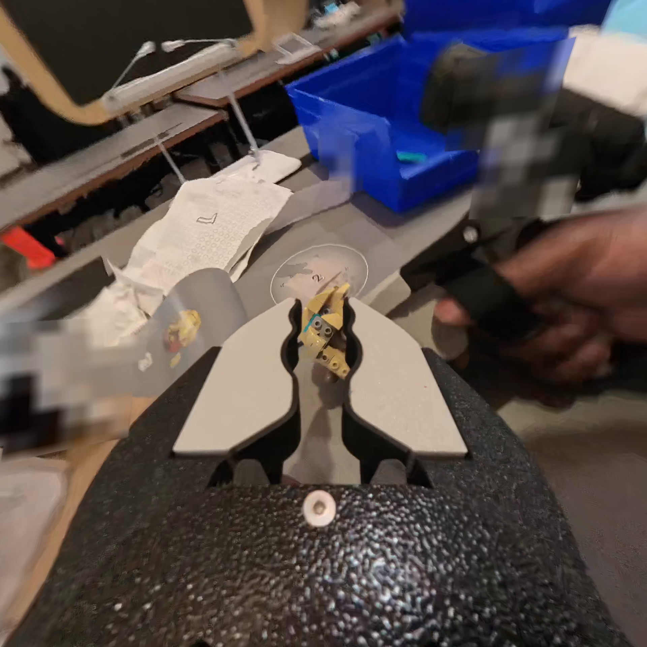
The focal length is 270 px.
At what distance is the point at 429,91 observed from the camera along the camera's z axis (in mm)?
158

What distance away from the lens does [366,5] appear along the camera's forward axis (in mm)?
1815

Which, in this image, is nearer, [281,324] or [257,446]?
[257,446]

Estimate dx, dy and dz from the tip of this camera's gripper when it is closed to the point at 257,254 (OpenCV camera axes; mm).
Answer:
(-85, -79, 210)

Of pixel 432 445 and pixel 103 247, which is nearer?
pixel 432 445

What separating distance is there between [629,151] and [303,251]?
0.262m

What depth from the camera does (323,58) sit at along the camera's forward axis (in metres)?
1.704

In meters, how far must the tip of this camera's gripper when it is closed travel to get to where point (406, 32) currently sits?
0.772

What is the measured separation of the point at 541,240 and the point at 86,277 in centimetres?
56.7

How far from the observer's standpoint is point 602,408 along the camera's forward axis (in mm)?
165

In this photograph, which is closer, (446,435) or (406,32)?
(446,435)

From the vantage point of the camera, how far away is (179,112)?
1606 millimetres

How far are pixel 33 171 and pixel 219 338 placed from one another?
3877mm

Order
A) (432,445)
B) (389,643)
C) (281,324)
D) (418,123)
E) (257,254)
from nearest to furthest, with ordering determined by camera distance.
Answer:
(389,643), (432,445), (281,324), (257,254), (418,123)

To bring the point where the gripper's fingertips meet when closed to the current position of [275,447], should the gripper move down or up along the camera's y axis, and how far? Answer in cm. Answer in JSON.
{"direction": "down", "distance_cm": 4.3}

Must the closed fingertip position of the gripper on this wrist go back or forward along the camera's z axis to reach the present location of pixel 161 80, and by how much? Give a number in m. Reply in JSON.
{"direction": "forward", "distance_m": 0.249}

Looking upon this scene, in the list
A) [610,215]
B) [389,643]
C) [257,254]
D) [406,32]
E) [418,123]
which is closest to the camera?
[389,643]

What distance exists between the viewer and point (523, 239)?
0.478 feet

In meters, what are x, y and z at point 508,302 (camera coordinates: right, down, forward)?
(0.089, -0.010, 0.130)

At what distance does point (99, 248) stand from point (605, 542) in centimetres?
67.8

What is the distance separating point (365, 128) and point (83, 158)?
199.7 centimetres

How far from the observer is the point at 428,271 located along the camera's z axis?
143 mm

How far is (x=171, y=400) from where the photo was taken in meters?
0.074

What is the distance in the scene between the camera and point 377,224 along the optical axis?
12.92 inches

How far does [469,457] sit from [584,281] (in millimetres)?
124

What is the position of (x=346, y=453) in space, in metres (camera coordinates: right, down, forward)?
(0.016, 0.089, 0.187)

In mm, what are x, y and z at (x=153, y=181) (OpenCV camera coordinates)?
(-1006, -842, 1610)
